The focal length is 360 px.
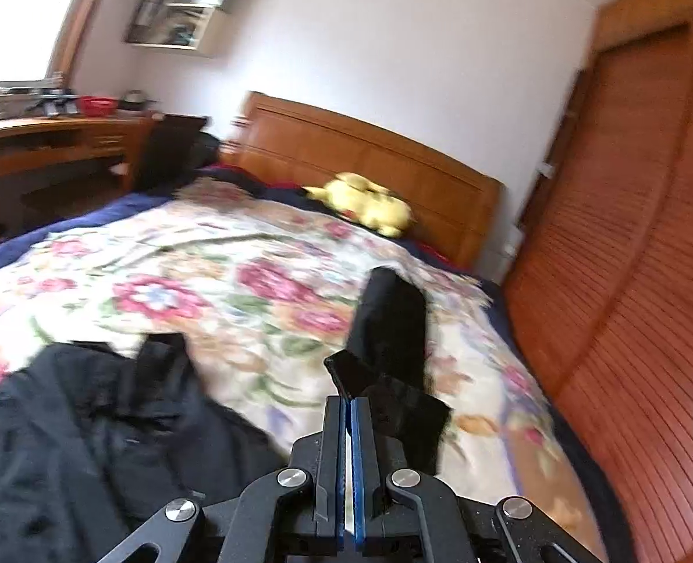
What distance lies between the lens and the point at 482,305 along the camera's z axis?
3.914 ft

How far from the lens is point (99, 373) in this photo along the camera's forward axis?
0.37 m

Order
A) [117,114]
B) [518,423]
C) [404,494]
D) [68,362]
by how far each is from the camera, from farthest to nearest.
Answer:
[117,114] > [518,423] > [68,362] > [404,494]

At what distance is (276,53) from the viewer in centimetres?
165.6

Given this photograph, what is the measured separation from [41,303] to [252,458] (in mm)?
449

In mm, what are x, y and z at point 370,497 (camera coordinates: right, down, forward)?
(6, 49, 71)

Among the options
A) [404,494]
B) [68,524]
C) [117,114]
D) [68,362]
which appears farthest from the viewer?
[117,114]

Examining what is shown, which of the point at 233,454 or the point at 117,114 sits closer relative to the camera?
the point at 233,454

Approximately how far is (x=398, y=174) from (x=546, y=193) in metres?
0.72

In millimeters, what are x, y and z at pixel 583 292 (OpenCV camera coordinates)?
(736, 16, 942)

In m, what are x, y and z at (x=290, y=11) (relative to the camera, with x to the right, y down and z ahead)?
(-0.302, -1.515, 1.565)

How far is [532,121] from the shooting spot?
1628 millimetres

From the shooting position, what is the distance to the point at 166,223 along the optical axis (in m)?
0.92

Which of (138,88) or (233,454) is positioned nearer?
(233,454)

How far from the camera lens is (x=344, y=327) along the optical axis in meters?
0.76

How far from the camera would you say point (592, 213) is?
102.1 cm

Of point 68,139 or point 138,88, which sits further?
point 138,88

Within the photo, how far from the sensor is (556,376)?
0.92 meters

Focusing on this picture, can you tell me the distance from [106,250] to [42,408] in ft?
1.59

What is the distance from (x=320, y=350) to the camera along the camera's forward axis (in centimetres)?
64.7

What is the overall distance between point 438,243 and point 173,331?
1.51m

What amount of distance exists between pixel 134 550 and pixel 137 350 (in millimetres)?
496

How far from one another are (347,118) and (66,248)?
1.45 m
